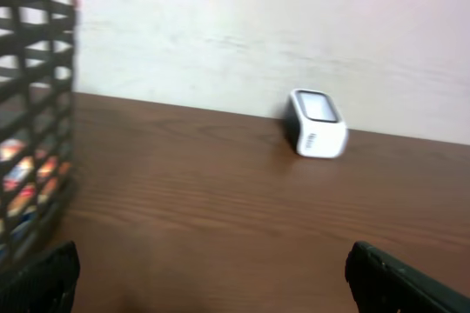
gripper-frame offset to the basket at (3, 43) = 0.104 metres left, 0.061 metres up, 0.080 metres forward
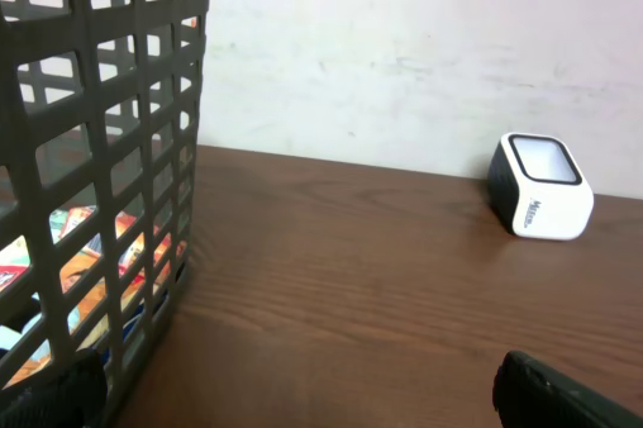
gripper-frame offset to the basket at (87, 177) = 0.073 metres left, 0.025 metres up, 0.067 metres forward
